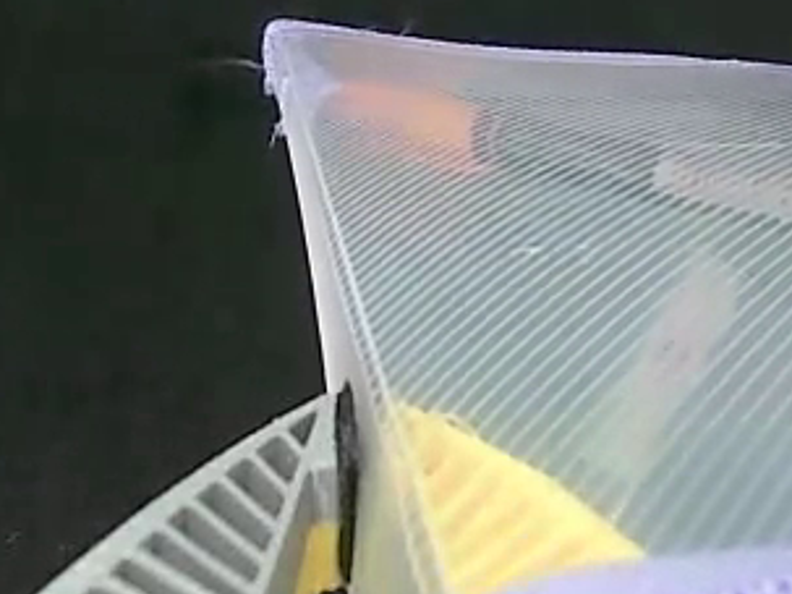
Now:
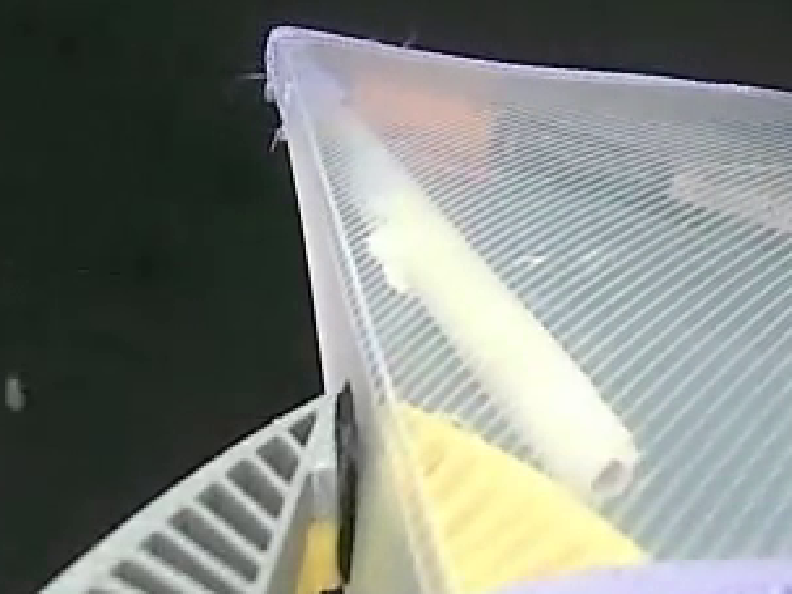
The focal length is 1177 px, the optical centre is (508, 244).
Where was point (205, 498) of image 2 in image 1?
on the gripper
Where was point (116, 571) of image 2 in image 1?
on the gripper
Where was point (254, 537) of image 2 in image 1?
on the gripper
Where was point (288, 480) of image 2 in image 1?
on the gripper
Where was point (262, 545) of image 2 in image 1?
on the gripper
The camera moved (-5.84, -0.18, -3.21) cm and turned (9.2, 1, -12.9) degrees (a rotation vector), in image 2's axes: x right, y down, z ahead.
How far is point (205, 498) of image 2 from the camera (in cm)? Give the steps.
In image 1: it moves with the camera, so can't triangulate
Depth ≈ 11.4 cm
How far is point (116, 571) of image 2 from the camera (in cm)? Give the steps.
In image 1: it moves with the camera, so can't triangulate
Depth ≈ 10.2 cm
